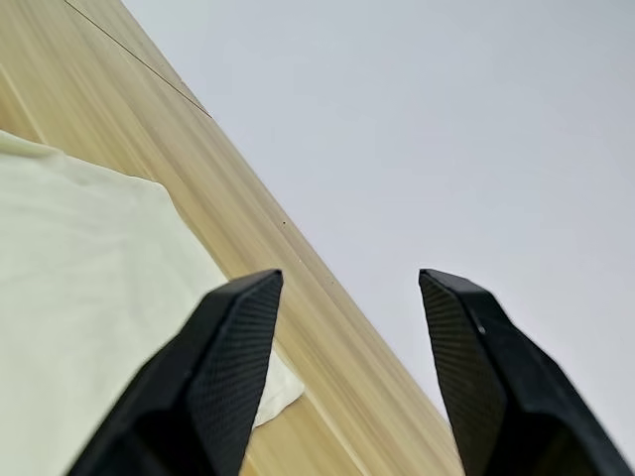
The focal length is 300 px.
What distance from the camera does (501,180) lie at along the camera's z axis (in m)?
0.55

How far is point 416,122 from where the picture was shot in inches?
23.01

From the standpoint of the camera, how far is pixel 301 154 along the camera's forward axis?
0.64m

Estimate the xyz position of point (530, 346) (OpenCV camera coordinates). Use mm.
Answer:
(42, 18, 61)

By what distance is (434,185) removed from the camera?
57.6 centimetres

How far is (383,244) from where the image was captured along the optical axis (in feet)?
1.98

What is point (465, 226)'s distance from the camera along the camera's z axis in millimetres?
565

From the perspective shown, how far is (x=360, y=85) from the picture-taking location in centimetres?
60.9

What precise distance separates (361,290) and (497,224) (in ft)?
0.92

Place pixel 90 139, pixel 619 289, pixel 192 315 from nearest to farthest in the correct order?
pixel 192 315, pixel 90 139, pixel 619 289

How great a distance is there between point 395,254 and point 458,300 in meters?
0.54

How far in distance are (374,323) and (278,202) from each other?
329 millimetres

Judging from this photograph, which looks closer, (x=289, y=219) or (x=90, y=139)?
(x=90, y=139)

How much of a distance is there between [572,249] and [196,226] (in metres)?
0.61

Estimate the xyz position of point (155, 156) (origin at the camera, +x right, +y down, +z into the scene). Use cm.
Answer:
(-21.5, -12.8, 39.0)

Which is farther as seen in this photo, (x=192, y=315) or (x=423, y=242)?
(x=423, y=242)

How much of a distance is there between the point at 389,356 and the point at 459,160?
15.64 inches

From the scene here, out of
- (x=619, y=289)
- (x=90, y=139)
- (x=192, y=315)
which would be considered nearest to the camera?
(x=192, y=315)

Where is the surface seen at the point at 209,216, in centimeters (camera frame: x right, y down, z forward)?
(-14.9, -5.1, 40.0)

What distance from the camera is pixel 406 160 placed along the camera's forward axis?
23.14 inches

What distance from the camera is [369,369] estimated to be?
0.49 metres

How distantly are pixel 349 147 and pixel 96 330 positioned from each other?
0.54 m
